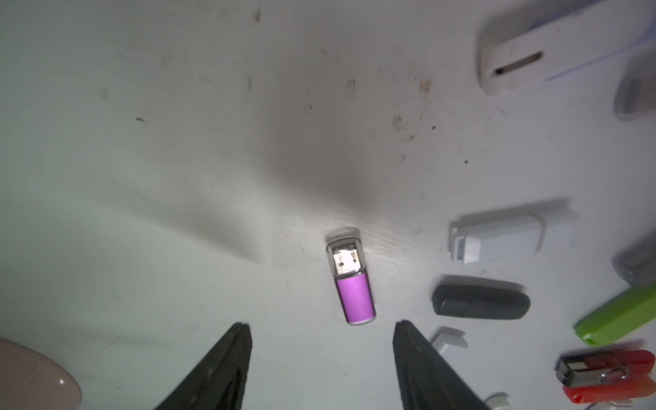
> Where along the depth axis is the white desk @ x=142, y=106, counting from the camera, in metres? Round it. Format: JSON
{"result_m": 0.08}
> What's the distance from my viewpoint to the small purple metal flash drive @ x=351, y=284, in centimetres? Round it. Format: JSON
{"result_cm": 11}
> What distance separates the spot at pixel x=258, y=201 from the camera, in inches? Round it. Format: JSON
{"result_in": 4}
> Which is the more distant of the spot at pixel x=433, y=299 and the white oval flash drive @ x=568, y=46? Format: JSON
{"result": "spot at pixel x=433, y=299"}
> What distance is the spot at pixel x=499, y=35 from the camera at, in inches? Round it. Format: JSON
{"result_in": 3}
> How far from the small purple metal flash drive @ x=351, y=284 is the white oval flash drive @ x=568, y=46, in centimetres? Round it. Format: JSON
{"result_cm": 12}
